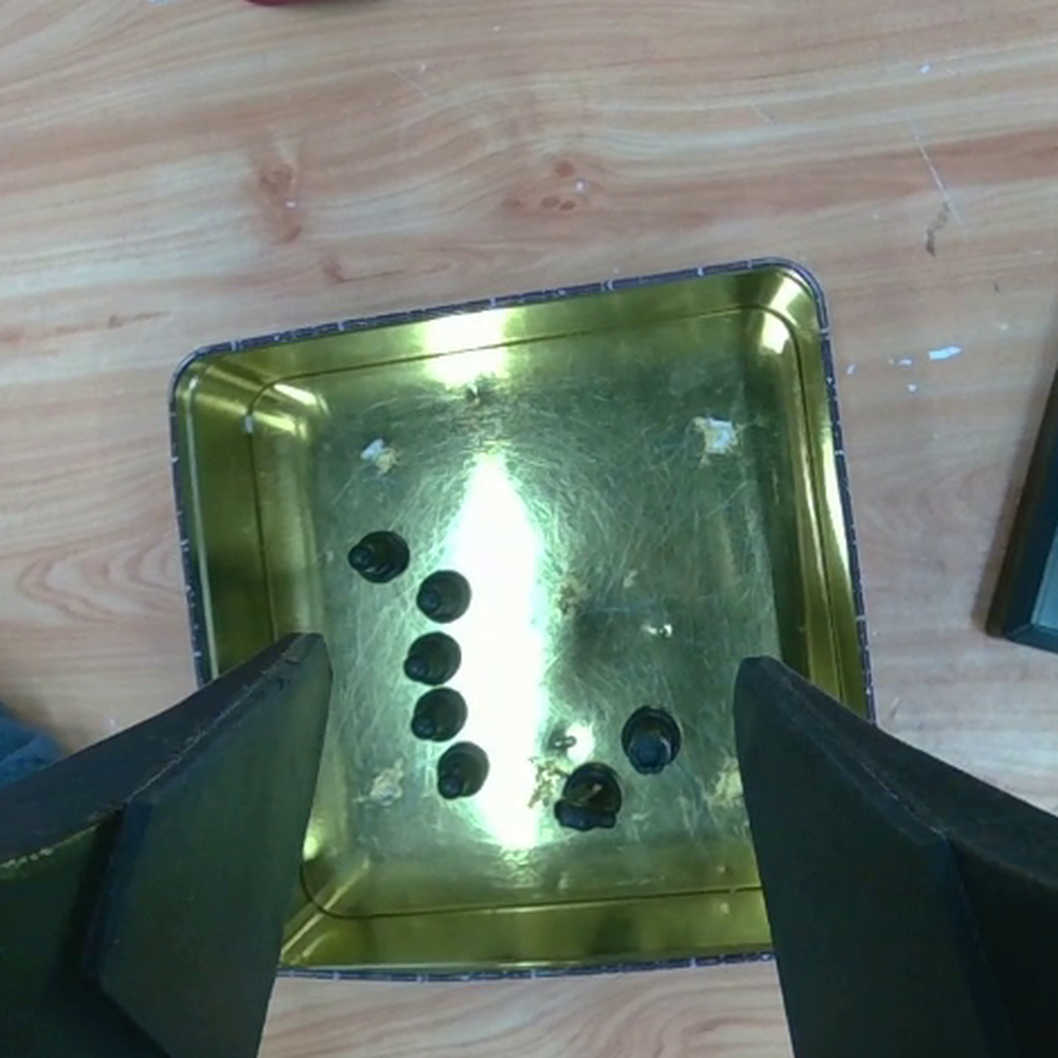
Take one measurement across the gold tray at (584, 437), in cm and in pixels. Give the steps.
Physical span ≈ 17.2 cm
Opposite edges: (203, 673), (855, 596)
Span in the image = sqrt((855 - 203)^2 + (673 - 596)^2) = 657 px
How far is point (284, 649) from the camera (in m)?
0.137
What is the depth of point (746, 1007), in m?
0.287
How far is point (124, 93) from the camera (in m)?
0.316
